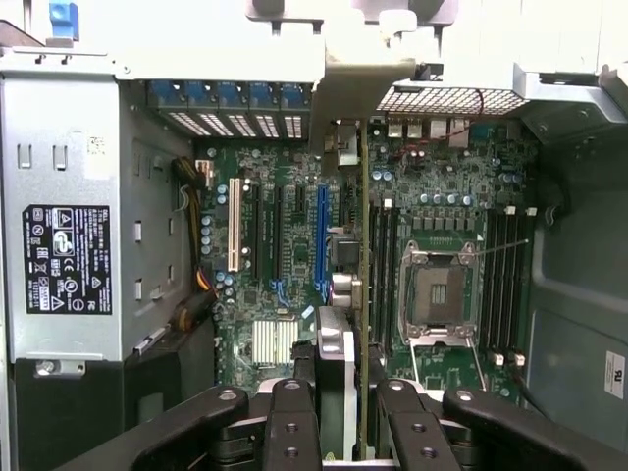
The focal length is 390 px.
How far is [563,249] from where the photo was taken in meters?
0.338

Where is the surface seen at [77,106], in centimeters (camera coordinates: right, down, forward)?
(-13.4, -7.6, 21.7)

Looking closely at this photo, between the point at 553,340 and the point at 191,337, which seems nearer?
the point at 191,337

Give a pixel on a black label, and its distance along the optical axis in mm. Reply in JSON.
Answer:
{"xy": [67, 261], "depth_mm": 223}

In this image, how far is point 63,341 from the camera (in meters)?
0.227

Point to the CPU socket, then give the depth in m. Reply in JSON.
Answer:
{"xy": [438, 293], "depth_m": 0.376}

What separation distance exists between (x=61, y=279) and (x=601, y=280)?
0.373m

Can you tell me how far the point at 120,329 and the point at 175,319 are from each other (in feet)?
0.259

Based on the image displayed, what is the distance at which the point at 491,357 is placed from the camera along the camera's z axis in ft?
1.223

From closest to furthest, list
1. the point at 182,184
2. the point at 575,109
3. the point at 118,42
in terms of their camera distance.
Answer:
the point at 575,109 → the point at 182,184 → the point at 118,42

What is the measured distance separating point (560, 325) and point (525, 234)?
9.0 centimetres

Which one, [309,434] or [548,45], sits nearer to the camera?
[309,434]

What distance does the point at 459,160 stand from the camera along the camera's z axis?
1.208ft

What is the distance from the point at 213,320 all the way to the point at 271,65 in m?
0.238

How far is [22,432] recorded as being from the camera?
0.759 feet

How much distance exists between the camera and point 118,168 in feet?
0.725

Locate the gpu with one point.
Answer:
[361, 293]

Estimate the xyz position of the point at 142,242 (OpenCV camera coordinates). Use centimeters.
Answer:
(-11.4, 0.2, 25.7)

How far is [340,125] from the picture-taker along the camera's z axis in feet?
0.414

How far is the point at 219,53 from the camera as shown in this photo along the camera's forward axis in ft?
0.693
